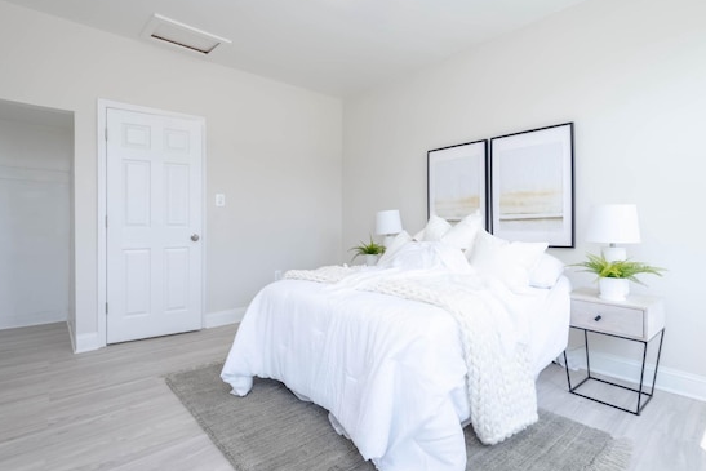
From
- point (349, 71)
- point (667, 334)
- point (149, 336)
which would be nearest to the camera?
point (667, 334)

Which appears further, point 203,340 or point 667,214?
point 203,340

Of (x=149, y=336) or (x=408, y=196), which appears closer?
(x=149, y=336)

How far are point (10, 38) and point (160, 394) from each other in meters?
2.85

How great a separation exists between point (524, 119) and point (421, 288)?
199 centimetres

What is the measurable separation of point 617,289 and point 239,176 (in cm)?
336

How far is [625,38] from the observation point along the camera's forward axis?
252 cm

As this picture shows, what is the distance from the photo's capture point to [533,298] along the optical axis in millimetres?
2157

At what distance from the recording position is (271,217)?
411cm

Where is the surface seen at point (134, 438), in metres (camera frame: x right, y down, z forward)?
(-1.06, 0.99, 1.71)

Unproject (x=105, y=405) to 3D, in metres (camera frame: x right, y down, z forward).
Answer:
(-1.42, 0.98, 2.01)

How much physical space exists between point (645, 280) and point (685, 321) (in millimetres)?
304

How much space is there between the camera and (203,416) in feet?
6.26

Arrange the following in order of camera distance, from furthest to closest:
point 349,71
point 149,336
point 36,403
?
point 349,71, point 149,336, point 36,403

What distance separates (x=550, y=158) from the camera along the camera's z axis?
9.35ft

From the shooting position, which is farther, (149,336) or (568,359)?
(149,336)

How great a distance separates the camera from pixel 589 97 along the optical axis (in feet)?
8.80

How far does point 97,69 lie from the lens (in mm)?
2968

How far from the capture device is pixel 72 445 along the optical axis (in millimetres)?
1639

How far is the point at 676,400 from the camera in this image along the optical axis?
223 centimetres

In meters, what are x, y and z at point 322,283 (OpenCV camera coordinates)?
(-0.20, 0.29, 2.23)

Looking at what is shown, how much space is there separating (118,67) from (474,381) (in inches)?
143

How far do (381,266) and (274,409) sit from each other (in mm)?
1247
